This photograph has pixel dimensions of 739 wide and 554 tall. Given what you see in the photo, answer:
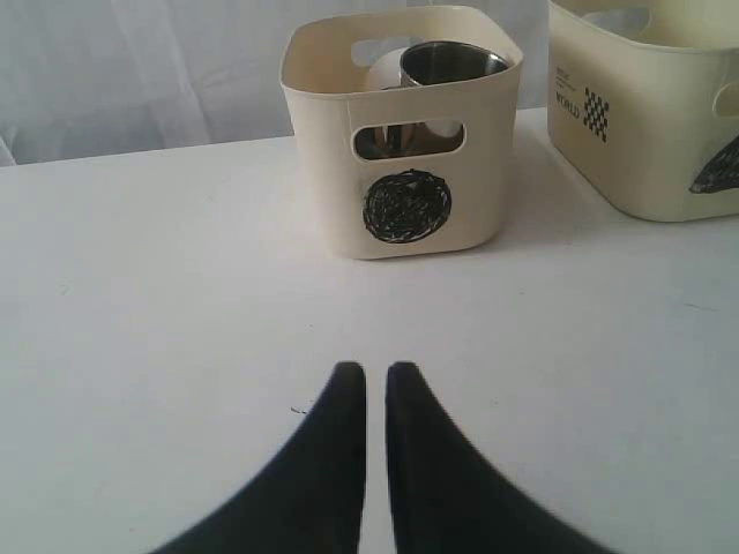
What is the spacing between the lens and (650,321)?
0.388 metres

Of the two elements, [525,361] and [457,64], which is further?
[457,64]

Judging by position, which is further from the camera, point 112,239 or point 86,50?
point 86,50

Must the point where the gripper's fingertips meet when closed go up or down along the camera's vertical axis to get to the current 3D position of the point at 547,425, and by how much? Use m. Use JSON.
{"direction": "down", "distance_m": 0.068}

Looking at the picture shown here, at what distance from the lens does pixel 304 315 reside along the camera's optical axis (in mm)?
427

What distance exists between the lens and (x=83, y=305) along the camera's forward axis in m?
0.466

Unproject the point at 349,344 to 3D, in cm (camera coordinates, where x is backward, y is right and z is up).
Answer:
(-39.6, -1.3, -6.5)

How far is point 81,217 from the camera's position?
0.591 meters

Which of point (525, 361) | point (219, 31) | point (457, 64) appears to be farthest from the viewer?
point (219, 31)

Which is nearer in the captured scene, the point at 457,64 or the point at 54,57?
the point at 457,64

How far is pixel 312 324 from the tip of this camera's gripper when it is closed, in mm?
301

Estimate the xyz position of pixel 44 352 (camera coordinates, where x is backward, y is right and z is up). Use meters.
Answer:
(-0.423, -0.238, -0.075)

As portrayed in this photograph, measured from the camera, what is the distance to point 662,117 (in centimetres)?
40.3

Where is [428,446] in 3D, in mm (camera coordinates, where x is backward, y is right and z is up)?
(-81, 9, -28)

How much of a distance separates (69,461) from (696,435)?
14.16 inches

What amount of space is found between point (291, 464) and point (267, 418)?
0.950 feet

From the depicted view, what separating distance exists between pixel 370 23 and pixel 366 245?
10.19 inches

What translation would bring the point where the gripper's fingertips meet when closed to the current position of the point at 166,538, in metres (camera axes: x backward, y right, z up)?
(-0.178, -0.106, -0.117)

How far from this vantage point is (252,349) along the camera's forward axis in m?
0.403

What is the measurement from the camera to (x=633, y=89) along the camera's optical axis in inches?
16.27

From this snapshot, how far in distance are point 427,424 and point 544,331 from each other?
0.320 metres

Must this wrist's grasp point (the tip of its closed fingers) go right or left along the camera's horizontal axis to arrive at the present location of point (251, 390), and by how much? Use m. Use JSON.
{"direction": "left", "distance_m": 0.078}

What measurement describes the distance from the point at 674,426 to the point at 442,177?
0.692 ft

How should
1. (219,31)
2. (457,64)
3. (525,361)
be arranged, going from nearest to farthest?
(525,361)
(457,64)
(219,31)

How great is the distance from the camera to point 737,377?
1.127 ft

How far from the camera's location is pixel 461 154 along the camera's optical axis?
397 mm

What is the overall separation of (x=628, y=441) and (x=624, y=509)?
0.138ft
